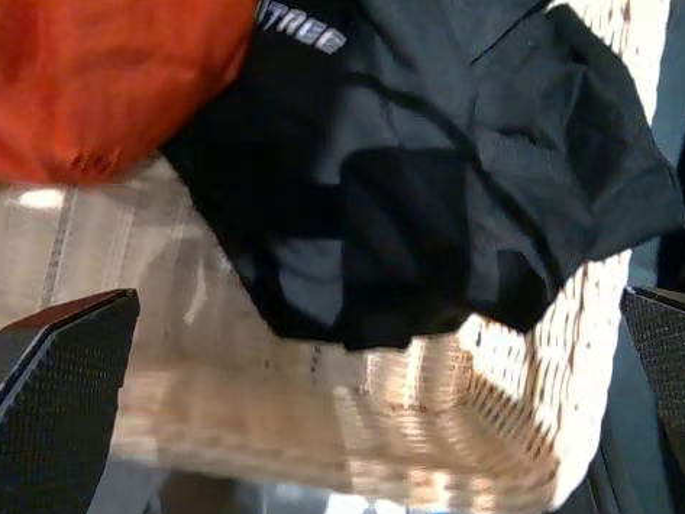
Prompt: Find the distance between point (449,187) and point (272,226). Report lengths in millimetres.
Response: 78 millimetres

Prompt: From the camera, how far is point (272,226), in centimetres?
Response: 25.2 centimetres

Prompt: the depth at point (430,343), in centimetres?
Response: 28.9 centimetres

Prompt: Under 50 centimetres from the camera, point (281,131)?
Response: yes

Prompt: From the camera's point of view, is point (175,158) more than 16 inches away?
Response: no

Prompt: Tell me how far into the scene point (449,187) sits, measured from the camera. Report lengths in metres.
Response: 0.234 metres

